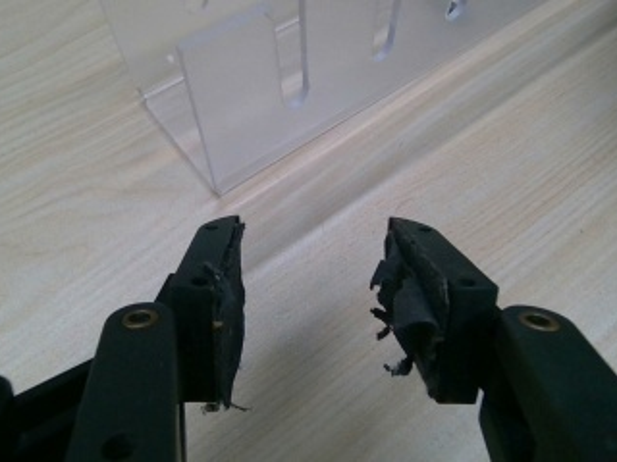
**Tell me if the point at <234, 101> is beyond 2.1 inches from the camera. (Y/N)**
Y.

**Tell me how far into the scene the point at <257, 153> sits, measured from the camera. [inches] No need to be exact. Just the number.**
6

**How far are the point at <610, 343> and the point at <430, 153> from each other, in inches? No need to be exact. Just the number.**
4

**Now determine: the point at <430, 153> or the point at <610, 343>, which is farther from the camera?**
point at <430, 153>

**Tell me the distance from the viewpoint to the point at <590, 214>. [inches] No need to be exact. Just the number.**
6

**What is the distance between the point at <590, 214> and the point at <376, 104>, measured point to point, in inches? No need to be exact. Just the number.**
4

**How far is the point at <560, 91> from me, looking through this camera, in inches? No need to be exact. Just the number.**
8

